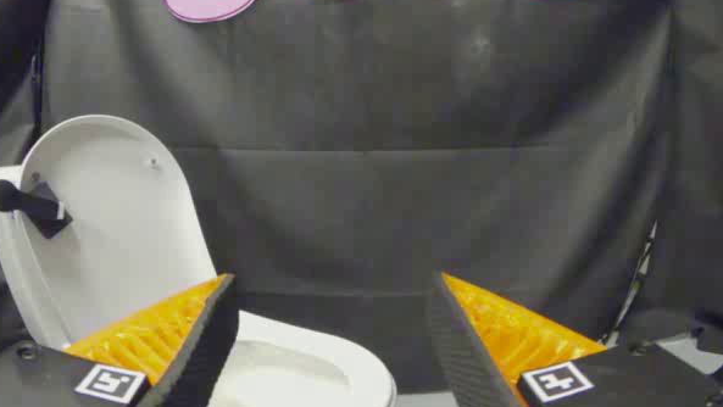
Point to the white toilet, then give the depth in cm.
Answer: (285, 405), 54 centimetres
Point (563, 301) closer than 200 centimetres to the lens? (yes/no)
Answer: Yes.
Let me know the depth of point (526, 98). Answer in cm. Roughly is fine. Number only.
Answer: 77
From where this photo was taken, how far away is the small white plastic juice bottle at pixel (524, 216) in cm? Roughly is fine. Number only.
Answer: Not in this picture.
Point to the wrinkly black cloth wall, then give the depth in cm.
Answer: (407, 137), 81 centimetres
